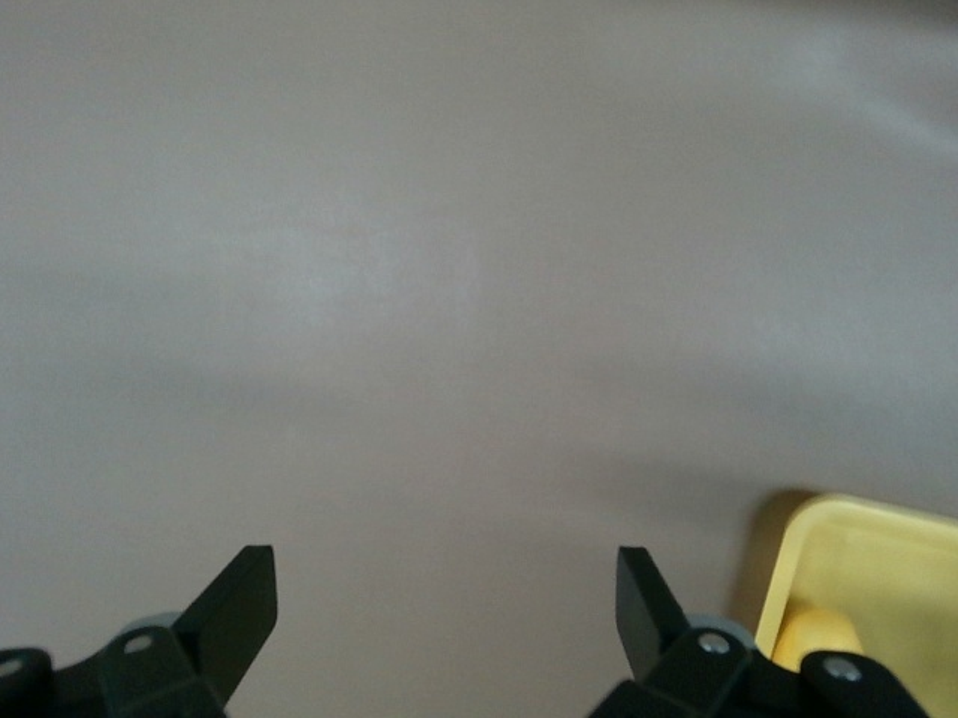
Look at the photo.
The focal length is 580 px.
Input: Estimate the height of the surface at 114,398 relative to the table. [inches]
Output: 0.0 inches
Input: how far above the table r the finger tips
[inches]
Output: 12.0 inches
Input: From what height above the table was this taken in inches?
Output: 18.1 inches
